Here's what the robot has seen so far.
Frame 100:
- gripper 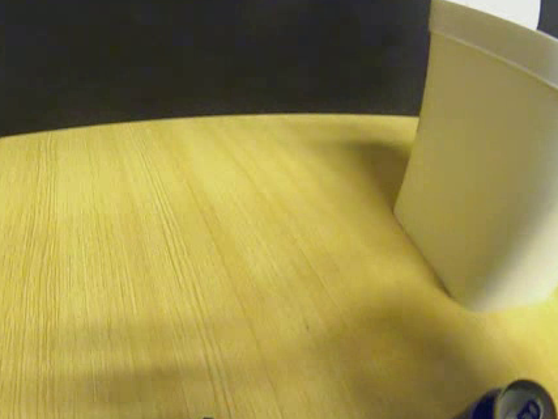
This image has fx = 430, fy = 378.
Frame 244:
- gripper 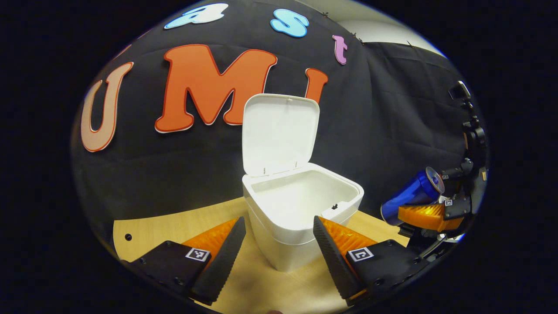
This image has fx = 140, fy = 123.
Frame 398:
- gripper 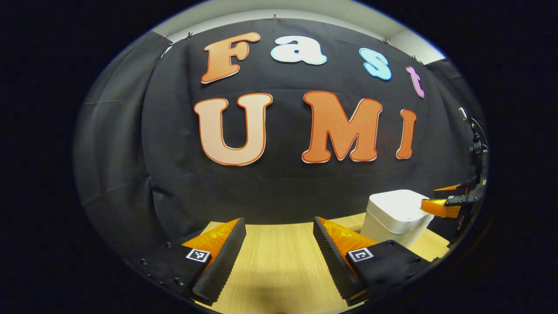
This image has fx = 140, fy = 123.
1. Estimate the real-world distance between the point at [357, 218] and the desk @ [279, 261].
~49.8 cm
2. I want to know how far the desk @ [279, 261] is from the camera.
~38.7 cm
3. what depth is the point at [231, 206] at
~55.9 cm
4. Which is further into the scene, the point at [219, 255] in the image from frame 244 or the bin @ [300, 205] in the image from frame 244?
the bin @ [300, 205] in the image from frame 244
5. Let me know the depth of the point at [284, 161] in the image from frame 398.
~52.2 cm
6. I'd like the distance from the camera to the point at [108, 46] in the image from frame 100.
~34.0 cm
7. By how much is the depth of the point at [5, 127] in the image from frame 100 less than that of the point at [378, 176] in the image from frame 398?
22.4 cm
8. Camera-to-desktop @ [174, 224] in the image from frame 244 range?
~38.7 cm
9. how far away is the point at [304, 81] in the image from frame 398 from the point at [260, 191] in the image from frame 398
~53.0 cm
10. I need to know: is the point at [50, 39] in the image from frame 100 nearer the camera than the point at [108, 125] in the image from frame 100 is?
yes
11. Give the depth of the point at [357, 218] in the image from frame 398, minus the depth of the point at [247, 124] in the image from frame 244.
34.9 cm
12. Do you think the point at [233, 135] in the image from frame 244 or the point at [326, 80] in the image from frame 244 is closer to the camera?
the point at [233, 135] in the image from frame 244
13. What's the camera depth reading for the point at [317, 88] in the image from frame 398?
~46.2 cm
